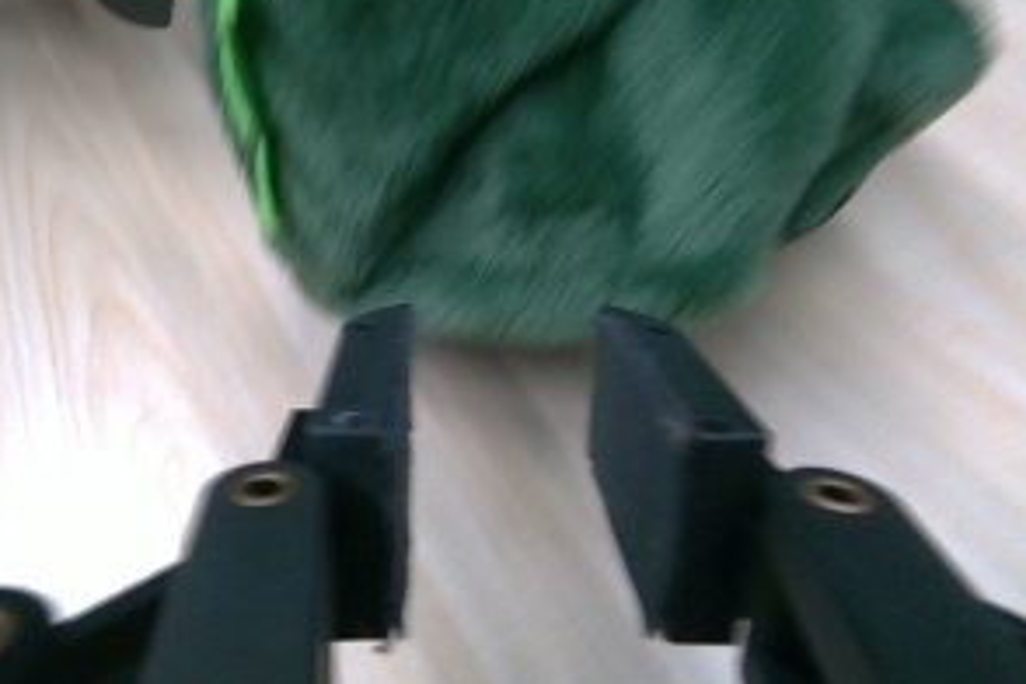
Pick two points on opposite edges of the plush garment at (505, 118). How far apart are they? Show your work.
Physical size ≈ 13.7 cm
Edge pixels: (225, 118), (933, 118)
Size in the image = 933 − 225 = 708 px
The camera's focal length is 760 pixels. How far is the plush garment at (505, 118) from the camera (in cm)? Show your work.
Distance from the camera = focal length × physical size / size in the image = 760 × 13.7 / 708 = 14.7 cm
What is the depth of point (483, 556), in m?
0.15
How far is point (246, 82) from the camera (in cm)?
14.0
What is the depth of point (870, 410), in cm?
15.6
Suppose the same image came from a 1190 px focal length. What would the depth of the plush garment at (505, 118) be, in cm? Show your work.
Distance from the camera = focal length × physical size / size in the image = 1190 × 13.7 / 708 = 23.0 cm
